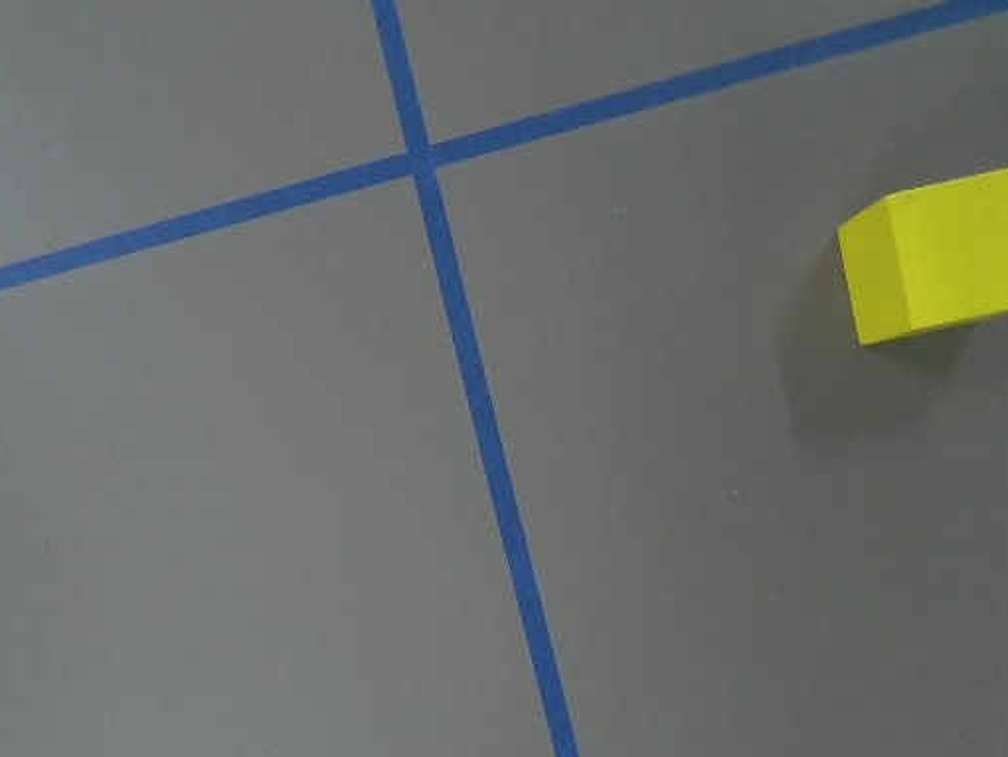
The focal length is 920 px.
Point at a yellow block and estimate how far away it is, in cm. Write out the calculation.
Location: (931, 255)
Opposite edges: (925, 188), (955, 323)
Apparent span = √((955 - 925)² + (323 - 188)²) = 138 px
Physical span ≈ 5.1 cm
Depth = focal length × physical span / apparent span = 920 × 5.1 / 138 = 34.0 cm
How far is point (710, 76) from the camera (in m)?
0.390
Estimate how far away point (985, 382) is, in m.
0.384
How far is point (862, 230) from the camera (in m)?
0.364
